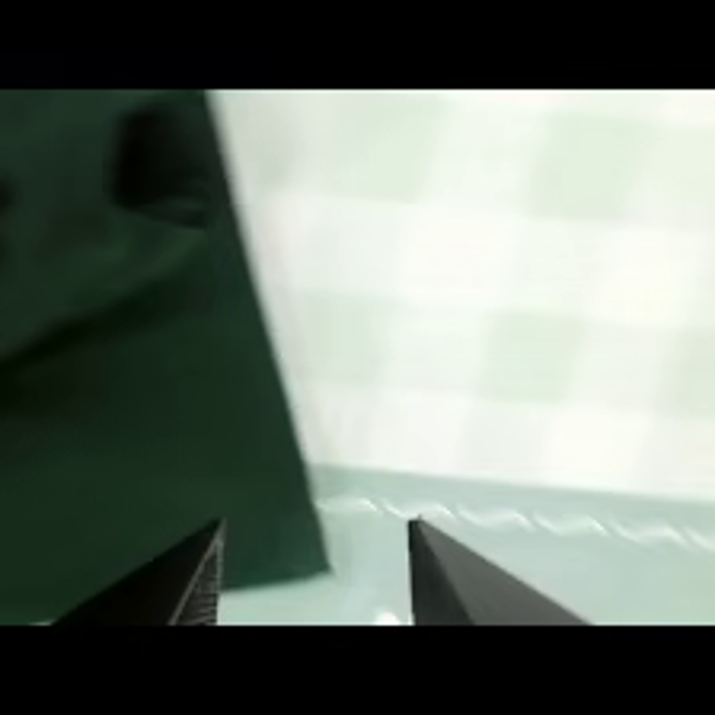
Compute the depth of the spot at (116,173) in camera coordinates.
About 29 cm.
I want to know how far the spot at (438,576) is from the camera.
About 17 cm.
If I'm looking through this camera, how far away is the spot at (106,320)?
About 31 cm.
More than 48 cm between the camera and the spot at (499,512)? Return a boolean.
False
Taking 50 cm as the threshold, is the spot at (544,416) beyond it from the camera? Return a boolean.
False
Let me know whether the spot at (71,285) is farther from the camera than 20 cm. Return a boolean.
True
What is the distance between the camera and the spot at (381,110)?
About 28 cm.
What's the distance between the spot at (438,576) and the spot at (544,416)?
About 18 cm.
